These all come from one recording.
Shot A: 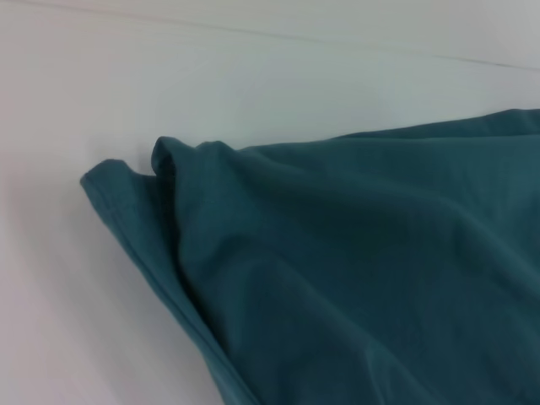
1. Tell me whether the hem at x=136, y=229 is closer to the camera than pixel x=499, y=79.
yes
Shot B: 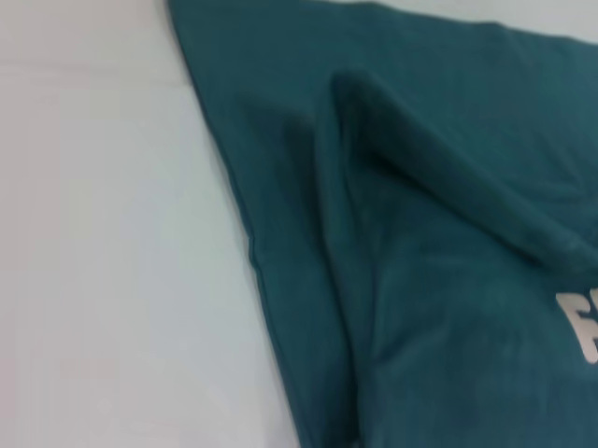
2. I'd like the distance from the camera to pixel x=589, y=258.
35.2cm
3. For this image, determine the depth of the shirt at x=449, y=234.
35.3cm
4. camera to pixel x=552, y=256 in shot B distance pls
35.5cm
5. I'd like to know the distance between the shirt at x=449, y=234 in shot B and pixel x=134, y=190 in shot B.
19.0cm
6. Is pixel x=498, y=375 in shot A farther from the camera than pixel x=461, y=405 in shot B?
no
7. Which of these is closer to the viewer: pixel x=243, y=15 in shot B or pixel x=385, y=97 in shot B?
pixel x=385, y=97 in shot B
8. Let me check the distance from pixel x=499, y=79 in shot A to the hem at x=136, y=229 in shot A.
32.1cm
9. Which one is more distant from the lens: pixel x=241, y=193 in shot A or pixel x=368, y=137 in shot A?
pixel x=368, y=137 in shot A
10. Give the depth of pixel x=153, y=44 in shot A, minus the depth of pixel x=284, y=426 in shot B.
4.8cm
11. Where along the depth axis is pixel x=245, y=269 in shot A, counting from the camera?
21.2cm
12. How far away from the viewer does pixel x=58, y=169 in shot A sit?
23.9cm
